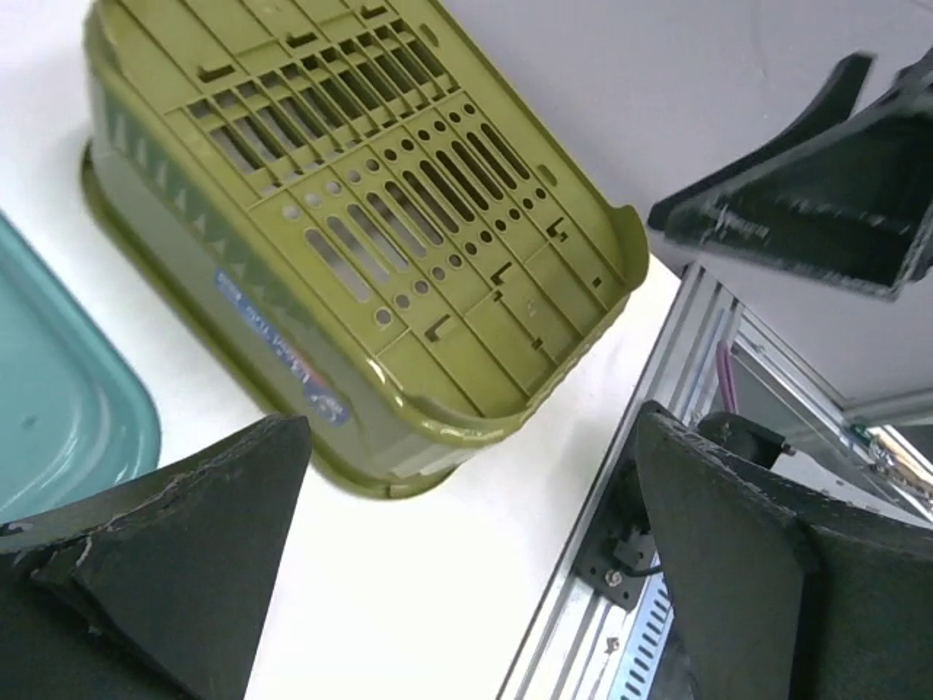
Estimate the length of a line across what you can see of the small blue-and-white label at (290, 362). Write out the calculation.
Physical span ≈ 12.1 cm
Edge pixels: (216, 277), (343, 423)
Span in the image = sqrt((343 - 216)^2 + (423 - 277)^2) = 194 px
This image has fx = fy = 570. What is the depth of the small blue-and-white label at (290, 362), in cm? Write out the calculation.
Depth = focal length * physical span / span in the image = 570 * 12.1 / 194 = 35.6 cm
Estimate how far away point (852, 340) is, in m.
0.670
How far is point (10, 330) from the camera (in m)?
0.303
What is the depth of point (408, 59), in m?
0.392
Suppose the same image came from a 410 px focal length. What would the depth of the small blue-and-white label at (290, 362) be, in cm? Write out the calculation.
Depth = focal length * physical span / span in the image = 410 * 12.1 / 194 = 25.6 cm
